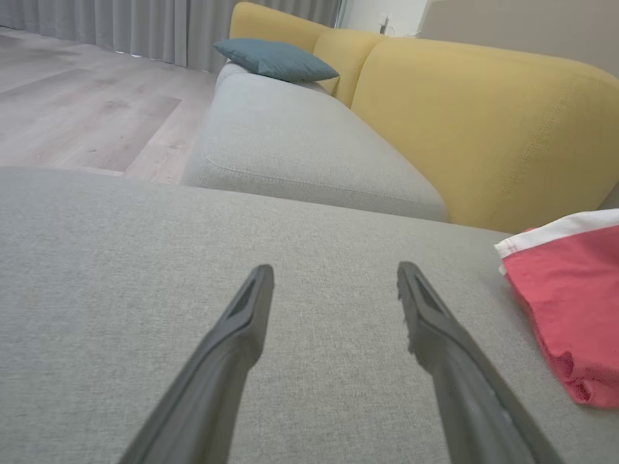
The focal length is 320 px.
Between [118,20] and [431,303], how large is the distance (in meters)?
3.97

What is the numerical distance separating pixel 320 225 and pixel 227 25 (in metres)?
3.54

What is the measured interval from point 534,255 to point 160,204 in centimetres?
38.3

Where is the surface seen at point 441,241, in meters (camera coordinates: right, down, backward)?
(0.172, 0.013, -0.401)

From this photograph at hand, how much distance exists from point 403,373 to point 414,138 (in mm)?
864

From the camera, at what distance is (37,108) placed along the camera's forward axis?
1.46m

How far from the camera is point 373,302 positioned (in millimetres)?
263

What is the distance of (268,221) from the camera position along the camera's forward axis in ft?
1.16

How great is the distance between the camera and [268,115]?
81.2 centimetres

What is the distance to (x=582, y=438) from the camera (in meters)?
0.20

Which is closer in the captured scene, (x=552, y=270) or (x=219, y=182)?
(x=552, y=270)

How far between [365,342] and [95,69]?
2864 millimetres

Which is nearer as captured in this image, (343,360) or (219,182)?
(343,360)

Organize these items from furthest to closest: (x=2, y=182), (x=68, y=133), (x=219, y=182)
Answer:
(x=68, y=133) → (x=219, y=182) → (x=2, y=182)

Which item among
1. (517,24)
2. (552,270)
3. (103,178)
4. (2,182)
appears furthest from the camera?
(517,24)

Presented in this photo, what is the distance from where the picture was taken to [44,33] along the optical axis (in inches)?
117.37

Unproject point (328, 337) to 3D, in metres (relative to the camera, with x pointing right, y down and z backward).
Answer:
(0.014, 0.076, -0.223)

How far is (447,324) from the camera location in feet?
0.25

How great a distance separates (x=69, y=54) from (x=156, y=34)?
853 millimetres

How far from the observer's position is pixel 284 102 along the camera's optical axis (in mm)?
988

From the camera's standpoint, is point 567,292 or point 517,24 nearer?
point 567,292

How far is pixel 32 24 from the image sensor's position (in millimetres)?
2933

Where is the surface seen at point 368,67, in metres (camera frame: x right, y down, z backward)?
(0.265, -0.739, -1.419)
